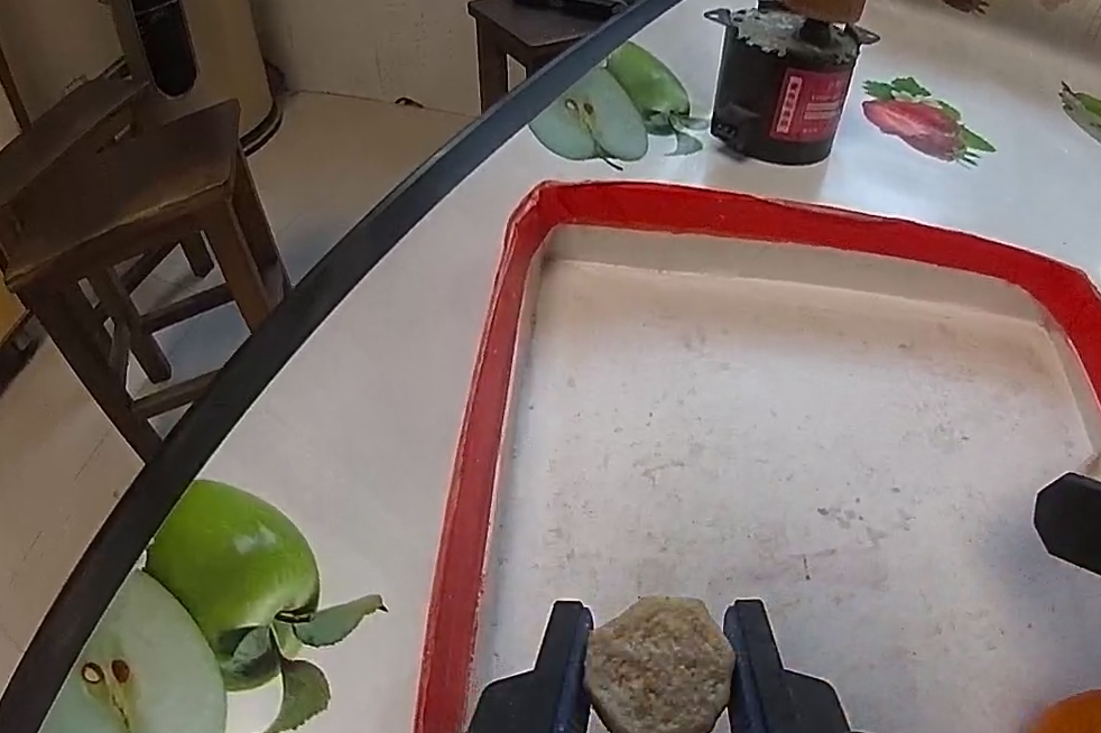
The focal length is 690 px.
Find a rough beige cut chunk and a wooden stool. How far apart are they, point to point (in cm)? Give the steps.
Rough beige cut chunk: at (662, 661), depth ≈ 10.3 cm
Wooden stool: at (175, 182), depth ≈ 69.3 cm
Difference in the image plane ≈ 72.8 cm
Depth difference = 69.3 - 10.3 = 59.0 cm
Total distance = √(difference in the image plane² + depth difference²) = √(72.8² + 59.0²) = 93.7 cm
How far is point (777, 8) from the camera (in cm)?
26.9
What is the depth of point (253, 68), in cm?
140.7
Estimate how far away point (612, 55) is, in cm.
27.1
